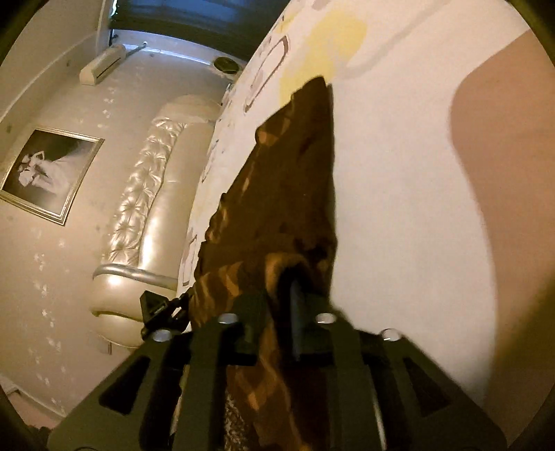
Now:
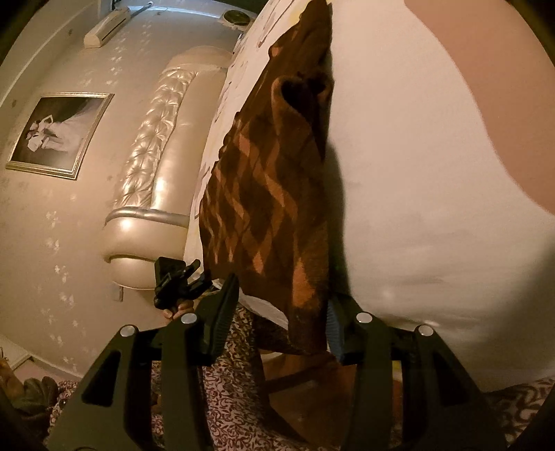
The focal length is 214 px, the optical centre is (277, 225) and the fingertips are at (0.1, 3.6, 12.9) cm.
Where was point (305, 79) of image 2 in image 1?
[305, 253]
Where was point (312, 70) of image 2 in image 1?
[313, 234]
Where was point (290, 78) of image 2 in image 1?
[289, 261]
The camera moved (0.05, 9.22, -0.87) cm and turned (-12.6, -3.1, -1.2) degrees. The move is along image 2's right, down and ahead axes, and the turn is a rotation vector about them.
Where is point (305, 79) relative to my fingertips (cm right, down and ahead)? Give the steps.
Match in image 1: (305, 253)
Lens distortion: too large to triangulate
Depth: about 12.7 cm
Right of the camera: about 2.0 cm
Down from the camera: about -10.5 cm
Offset = (right, down, depth) - fingertips = (2.0, -10.5, 12.7) - (0.1, 3.6, 12.9) = (1.9, -14.1, -0.2) cm
Between the fingers? no
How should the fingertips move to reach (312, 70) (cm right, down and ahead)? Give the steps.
Match in image 1: (313, 234)
Lens distortion: too large to triangulate
Depth: about 12.8 cm
Right of the camera: about 2.6 cm
Down from the camera: about -11.6 cm
Offset = (right, down, depth) - fingertips = (2.6, -11.6, 12.8) - (0.1, 3.6, 12.9) = (2.5, -15.2, -0.1) cm
Between the fingers? no
